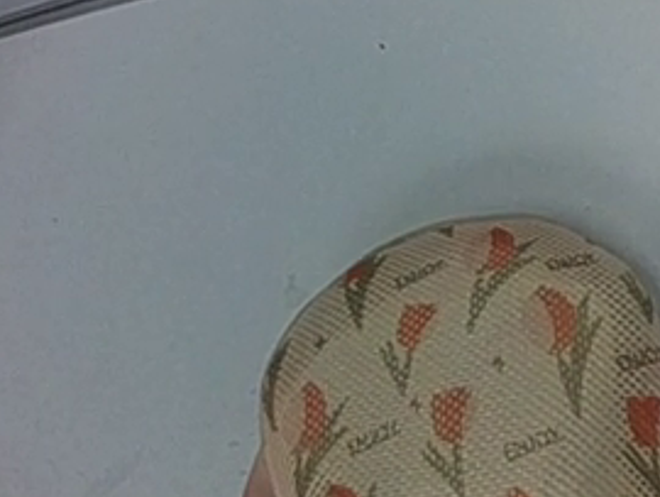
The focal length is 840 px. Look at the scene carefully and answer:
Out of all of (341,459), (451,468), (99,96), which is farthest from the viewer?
(99,96)

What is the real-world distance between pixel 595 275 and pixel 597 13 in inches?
7.67

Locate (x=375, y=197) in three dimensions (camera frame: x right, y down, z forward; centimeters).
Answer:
(2.5, -2.8, 46.2)

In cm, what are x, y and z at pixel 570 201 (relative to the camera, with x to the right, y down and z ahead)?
(11.7, -2.3, 39.9)

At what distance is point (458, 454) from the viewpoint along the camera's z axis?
300 millimetres

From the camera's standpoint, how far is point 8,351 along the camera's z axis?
1.852ft

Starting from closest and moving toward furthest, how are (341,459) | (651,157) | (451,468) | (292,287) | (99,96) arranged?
(451,468) < (341,459) < (651,157) < (292,287) < (99,96)

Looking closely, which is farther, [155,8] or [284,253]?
[155,8]

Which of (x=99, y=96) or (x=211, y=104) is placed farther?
(x=99, y=96)

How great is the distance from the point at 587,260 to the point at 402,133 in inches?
6.79

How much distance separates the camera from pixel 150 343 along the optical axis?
495 millimetres

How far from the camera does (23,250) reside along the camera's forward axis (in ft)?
2.000

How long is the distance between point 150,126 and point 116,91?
0.235ft

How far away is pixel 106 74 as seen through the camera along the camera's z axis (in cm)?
66.9

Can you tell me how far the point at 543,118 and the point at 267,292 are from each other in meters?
0.178

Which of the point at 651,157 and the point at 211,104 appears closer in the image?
the point at 651,157

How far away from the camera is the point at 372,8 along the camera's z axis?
54.3 cm

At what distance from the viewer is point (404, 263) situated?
36.6cm

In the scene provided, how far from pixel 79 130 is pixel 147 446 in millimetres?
292

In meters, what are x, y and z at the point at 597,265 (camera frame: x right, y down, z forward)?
(0.108, 0.007, 0.329)

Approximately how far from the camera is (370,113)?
49.5cm

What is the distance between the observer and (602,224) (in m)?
0.385

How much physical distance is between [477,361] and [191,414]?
197 mm
